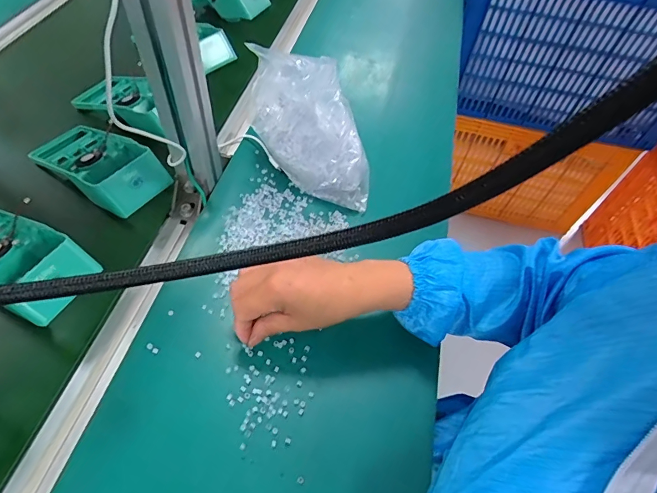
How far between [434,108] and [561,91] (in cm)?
47.3

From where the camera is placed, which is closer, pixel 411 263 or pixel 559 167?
pixel 411 263

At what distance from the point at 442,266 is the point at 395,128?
1.870 feet

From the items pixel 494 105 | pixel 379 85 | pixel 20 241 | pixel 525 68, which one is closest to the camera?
pixel 20 241

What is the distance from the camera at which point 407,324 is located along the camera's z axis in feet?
1.323

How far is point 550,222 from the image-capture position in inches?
57.70

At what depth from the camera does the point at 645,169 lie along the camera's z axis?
121.1 centimetres

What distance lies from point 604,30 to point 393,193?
61.5 centimetres

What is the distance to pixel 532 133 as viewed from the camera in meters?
1.210

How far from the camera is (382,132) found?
87.5 cm

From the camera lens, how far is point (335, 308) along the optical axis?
0.362 meters

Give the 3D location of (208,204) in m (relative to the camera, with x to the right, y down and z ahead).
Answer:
(-0.148, -0.052, 0.501)

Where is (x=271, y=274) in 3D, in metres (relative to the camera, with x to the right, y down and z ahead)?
(-0.050, 0.024, 0.356)

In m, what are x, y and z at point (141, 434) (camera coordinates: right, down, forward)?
(-0.162, 0.163, 0.355)

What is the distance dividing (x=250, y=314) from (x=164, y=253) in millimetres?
173

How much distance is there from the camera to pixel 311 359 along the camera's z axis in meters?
0.405

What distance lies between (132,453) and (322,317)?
19.7cm

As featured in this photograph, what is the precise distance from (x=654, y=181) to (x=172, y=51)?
142.3 cm

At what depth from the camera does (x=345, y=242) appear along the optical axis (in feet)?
1.599

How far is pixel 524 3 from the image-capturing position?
95.1cm

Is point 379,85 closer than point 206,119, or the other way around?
point 206,119

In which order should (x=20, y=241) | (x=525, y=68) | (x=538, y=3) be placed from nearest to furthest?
(x=20, y=241), (x=538, y=3), (x=525, y=68)

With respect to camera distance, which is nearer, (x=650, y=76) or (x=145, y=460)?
(x=145, y=460)
